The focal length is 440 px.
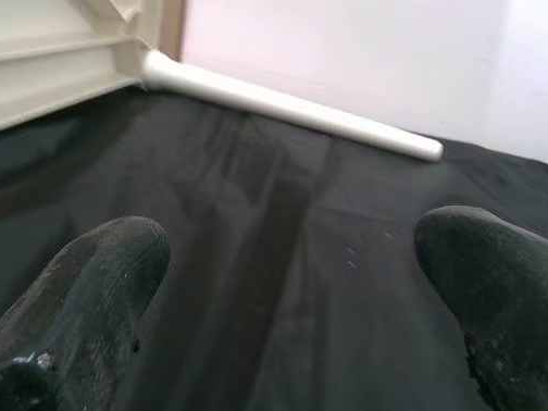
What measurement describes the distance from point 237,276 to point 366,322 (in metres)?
0.070

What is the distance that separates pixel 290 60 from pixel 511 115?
299 millimetres

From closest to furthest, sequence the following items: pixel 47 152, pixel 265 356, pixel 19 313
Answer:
1. pixel 19 313
2. pixel 265 356
3. pixel 47 152

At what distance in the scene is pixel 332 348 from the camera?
20.5cm

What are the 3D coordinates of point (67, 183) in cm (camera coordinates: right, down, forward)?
(-13.3, -1.4, 27.7)

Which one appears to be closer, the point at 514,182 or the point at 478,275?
the point at 478,275

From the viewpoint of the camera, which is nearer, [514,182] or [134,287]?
[134,287]

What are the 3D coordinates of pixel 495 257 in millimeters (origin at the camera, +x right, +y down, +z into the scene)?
(38, 9, 78)

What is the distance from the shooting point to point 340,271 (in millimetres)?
267

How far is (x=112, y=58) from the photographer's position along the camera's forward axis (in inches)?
17.15

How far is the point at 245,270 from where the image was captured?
24.3 cm

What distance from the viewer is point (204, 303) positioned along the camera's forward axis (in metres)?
0.210

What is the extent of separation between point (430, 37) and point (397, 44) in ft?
0.133

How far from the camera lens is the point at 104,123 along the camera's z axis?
0.384 metres

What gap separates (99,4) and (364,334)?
0.361 m

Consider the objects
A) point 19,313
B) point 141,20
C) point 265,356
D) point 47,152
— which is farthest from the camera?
point 141,20

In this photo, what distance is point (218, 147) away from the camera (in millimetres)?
408

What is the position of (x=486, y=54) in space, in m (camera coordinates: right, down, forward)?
(0.270, -0.192, 0.563)

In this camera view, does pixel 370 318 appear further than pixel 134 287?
Yes

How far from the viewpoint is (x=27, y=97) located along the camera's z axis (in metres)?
0.335

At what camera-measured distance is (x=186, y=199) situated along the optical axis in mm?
301

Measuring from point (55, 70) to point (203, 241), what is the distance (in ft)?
0.723

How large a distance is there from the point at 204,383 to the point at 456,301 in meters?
0.113
